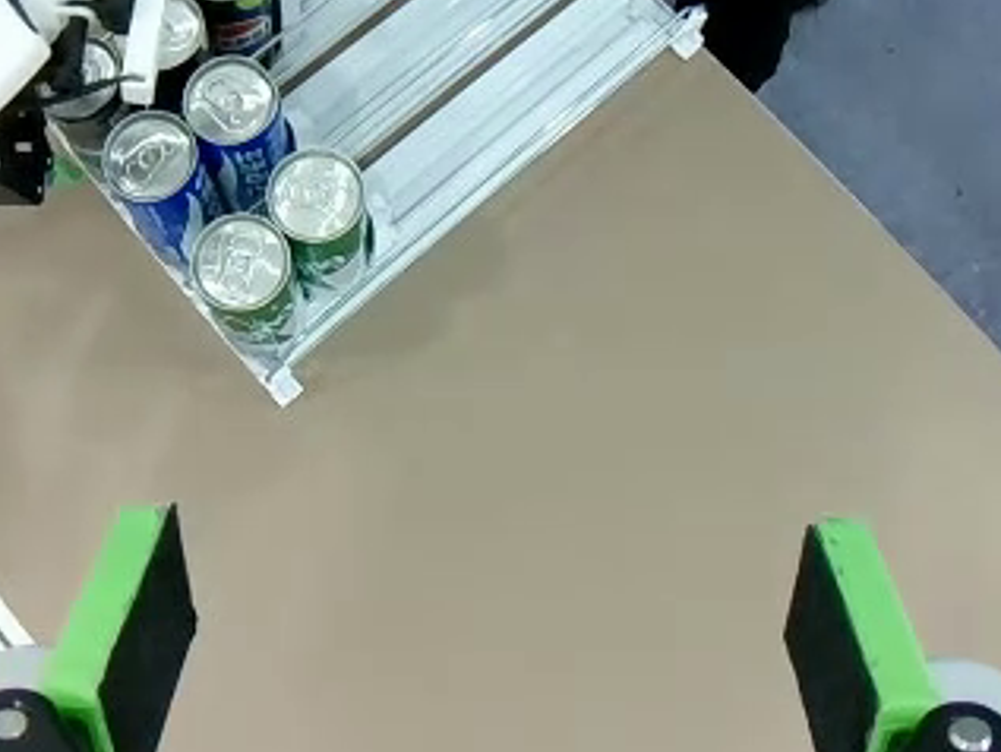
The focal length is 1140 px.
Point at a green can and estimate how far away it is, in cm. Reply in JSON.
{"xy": [317, 197], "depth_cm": 58.6}
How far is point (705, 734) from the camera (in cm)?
65.0
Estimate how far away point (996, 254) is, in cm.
172.8
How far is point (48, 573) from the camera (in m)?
0.655
